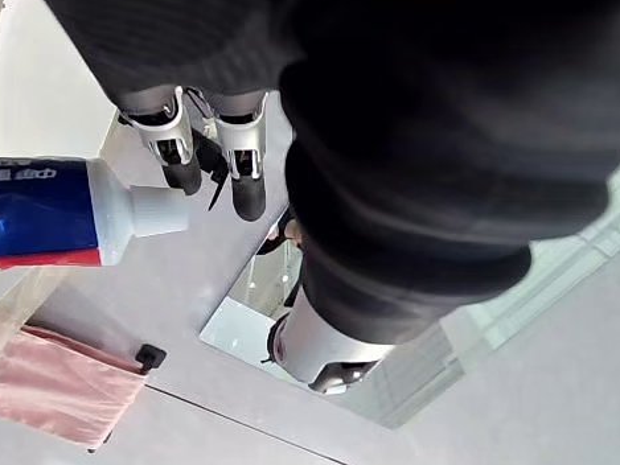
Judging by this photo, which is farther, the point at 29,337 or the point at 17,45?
the point at 29,337

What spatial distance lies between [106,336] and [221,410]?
34.0 cm

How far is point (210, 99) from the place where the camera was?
0.401ft

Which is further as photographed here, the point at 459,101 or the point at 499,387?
the point at 499,387

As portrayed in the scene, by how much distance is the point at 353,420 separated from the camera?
102.7cm

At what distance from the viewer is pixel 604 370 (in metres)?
1.032

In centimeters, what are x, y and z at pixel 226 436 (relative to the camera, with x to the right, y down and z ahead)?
(-22.3, 55.0, 102.3)

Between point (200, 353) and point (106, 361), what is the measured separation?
19.6 centimetres

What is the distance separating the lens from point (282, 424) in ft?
3.323

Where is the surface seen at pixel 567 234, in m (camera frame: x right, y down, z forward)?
(0.041, 0.001, 0.066)

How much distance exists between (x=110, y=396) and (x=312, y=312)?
964mm

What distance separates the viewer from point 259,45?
0.240 feet

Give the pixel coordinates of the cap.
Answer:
(157, 209)

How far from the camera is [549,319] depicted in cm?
94.7

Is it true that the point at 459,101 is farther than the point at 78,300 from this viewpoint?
No

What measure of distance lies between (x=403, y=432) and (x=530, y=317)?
0.459 meters

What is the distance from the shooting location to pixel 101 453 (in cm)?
104.2

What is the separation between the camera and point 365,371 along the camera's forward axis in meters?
0.118
